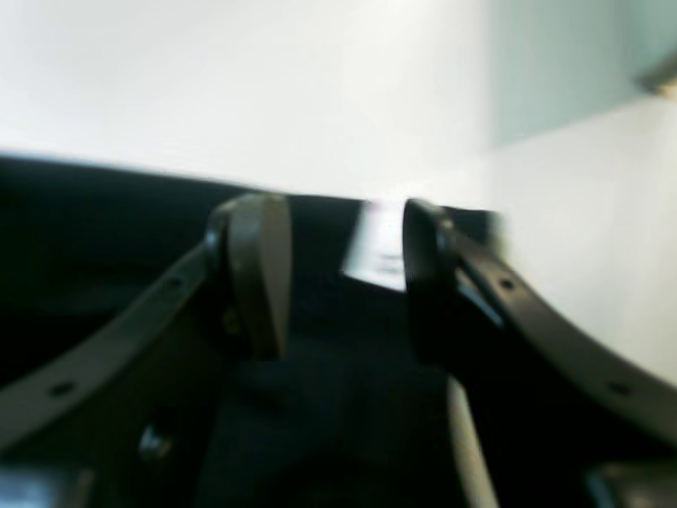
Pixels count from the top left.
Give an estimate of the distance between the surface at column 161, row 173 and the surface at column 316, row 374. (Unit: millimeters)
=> 124 millimeters
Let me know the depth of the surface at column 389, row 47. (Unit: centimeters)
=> 25 centimeters
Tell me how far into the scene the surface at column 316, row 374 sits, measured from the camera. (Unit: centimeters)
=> 18 centimeters
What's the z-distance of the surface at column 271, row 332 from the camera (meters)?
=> 0.09 meters
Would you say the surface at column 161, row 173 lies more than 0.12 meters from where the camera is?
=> yes
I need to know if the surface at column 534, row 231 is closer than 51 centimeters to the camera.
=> yes
